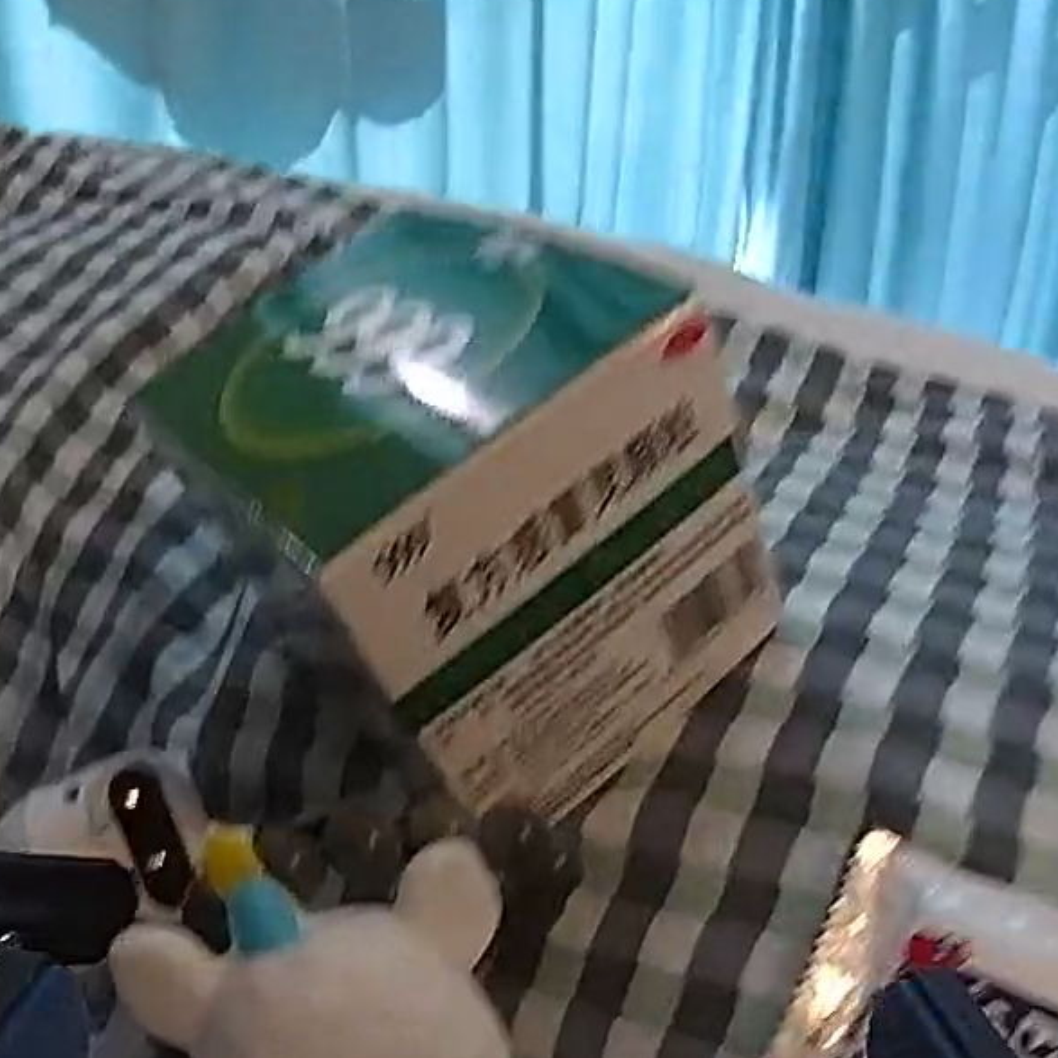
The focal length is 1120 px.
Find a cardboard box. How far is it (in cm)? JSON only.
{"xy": [476, 426], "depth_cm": 16.7}
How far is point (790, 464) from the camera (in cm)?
29.0
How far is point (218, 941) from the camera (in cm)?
16.5
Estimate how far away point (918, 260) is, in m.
1.898
